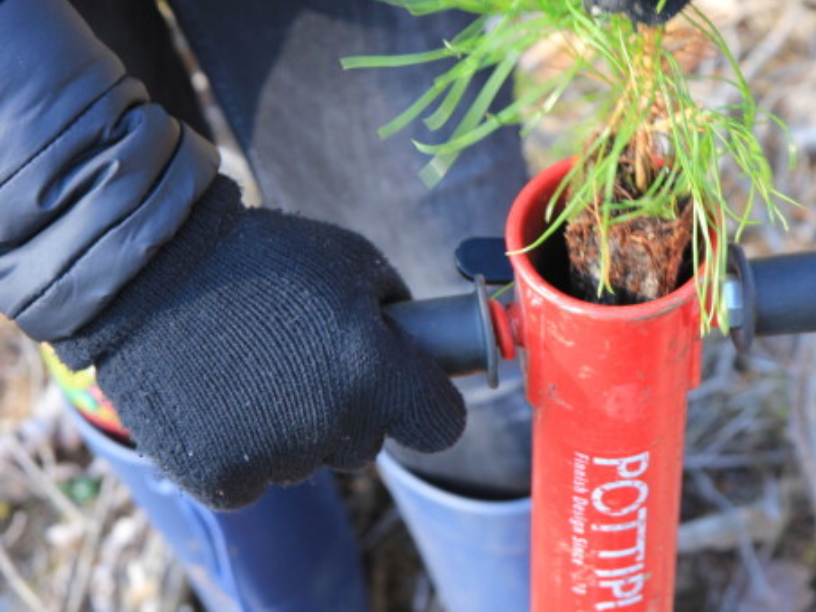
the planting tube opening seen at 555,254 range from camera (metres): 0.666
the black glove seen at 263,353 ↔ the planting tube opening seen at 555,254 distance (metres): 0.120
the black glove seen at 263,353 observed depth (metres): 0.646
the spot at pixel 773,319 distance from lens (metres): 0.642
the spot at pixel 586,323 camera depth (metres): 0.615
